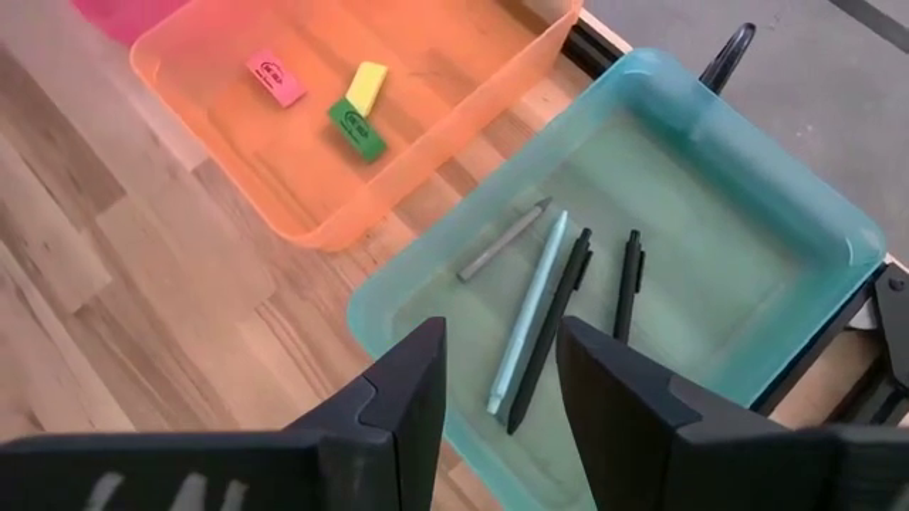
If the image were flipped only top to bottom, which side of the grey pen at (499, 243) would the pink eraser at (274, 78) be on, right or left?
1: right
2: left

2: left

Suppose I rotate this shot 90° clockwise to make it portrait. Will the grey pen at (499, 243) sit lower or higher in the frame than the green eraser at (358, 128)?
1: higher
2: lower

2: lower

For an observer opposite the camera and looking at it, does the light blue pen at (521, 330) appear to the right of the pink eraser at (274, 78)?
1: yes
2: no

2: no

